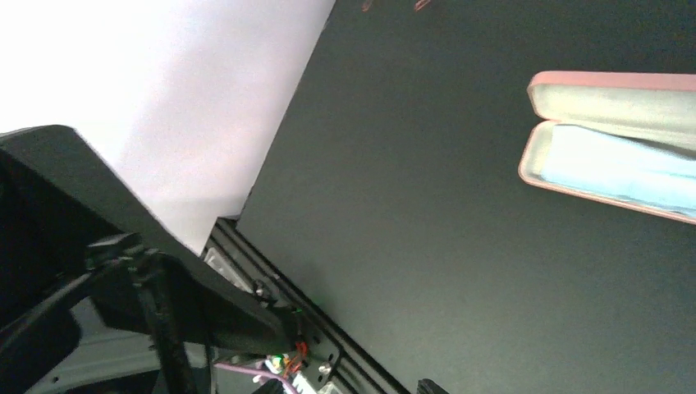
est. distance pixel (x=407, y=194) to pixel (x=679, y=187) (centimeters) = 26.6
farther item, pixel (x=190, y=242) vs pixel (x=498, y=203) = pixel (x=190, y=242)
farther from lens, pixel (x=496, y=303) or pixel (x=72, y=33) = pixel (x=72, y=33)
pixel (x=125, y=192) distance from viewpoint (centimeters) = 10.3
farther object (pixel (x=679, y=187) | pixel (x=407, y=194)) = pixel (x=407, y=194)
